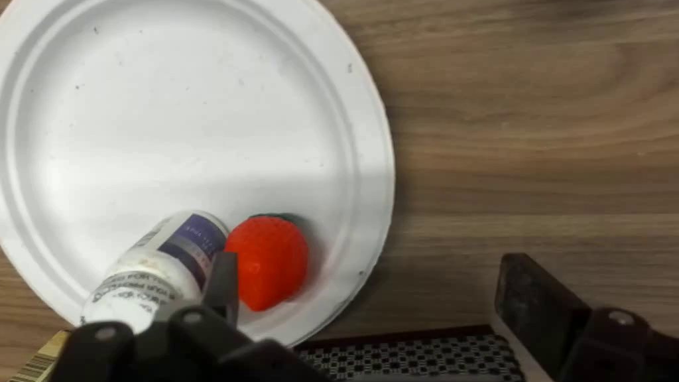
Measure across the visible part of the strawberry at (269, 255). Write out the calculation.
True span: about 4.1 cm
Endpoints: (258, 216), (282, 302)
Span in pixels = sqrt((282 - 258)^2 + (302 - 216)^2) = 89 px
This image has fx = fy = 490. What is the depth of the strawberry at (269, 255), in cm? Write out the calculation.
Distance = focal length * true span / span in pixels = 490 * 4.1 / 89 = 22.6 cm
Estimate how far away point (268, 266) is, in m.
0.215
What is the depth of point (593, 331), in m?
0.108
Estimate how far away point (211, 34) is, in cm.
23.1
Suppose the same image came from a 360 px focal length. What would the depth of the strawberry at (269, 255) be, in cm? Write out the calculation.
Distance = focal length * true span / span in pixels = 360 * 4.1 / 89 = 16.6 cm
